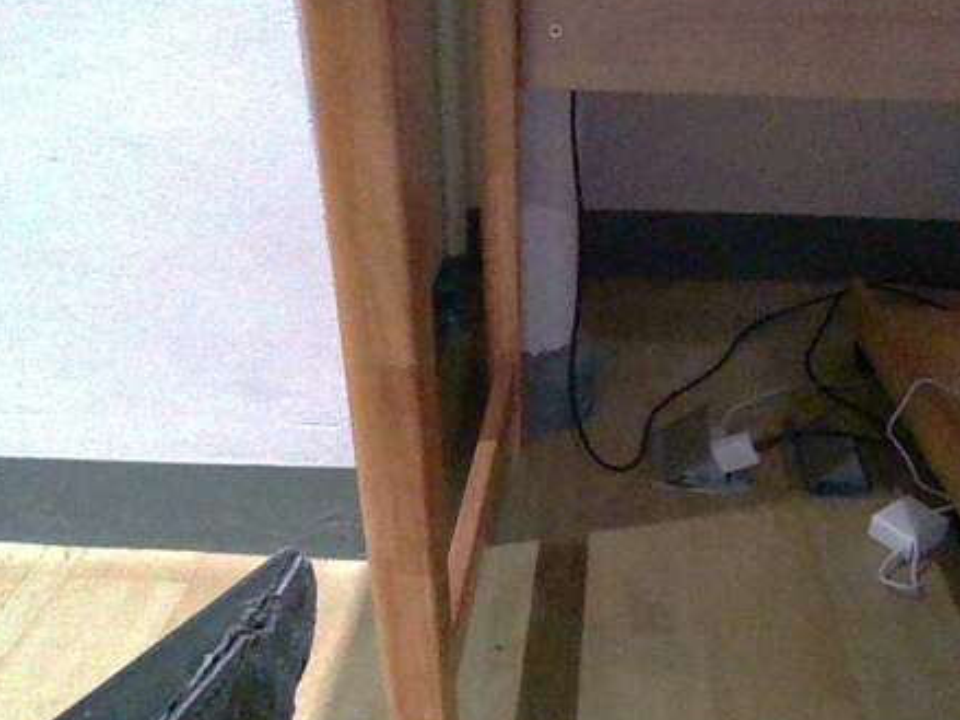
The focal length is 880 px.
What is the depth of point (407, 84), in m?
0.368
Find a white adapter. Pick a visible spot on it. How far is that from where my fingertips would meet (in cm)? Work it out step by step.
Where the fingertips would meet: at (657, 590), depth ≈ 10.2 cm
White adapter: at (904, 526), depth ≈ 88.4 cm
Forward = object depth - fingertip depth = 88.4 - 10.2 = 78.2 cm
Right of the fingertips ≈ 32.0 cm
Down from the fingertips ≈ 10.0 cm
Total distance = √(forward² + right² + down²) = √(78.2² + 32.0² + 10.0²) = 85.1 cm
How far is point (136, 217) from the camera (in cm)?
66.6
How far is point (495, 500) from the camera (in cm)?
89.8
